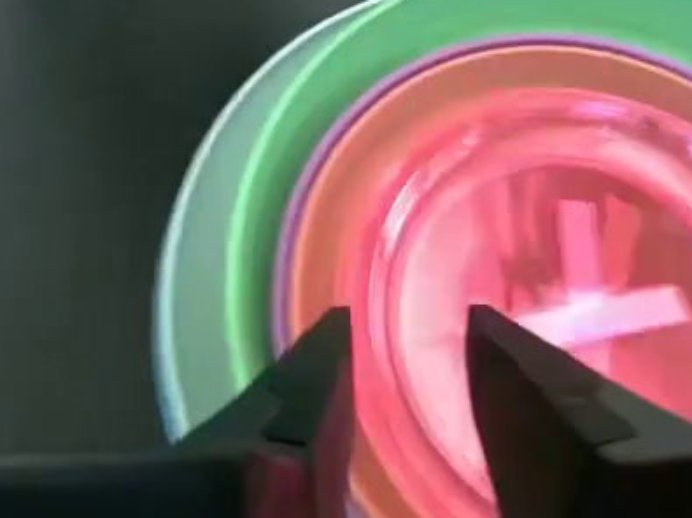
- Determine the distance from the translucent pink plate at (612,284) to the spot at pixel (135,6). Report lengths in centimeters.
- 22.5 cm
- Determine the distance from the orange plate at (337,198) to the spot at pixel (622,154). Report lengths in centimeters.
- 10.0 cm
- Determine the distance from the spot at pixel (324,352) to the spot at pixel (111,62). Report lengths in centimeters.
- 20.2 cm
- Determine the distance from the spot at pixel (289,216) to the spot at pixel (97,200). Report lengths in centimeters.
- 8.3 cm
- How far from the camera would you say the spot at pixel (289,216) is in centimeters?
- 17.4 cm
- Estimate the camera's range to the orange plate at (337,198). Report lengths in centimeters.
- 17.9 cm
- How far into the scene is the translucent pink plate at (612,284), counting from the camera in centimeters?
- 18.4 cm
